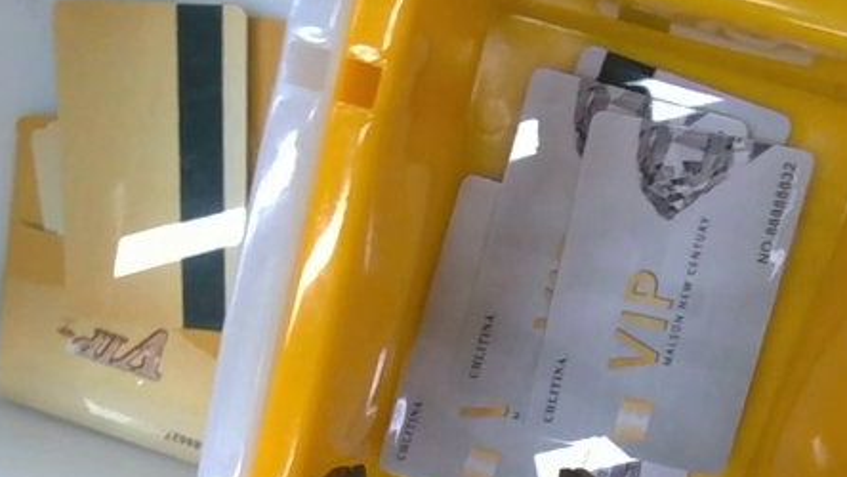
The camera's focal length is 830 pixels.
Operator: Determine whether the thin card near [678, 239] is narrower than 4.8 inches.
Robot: Yes.
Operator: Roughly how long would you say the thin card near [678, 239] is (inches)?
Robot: 3.3 inches.
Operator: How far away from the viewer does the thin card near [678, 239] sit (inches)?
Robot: 8.2 inches.
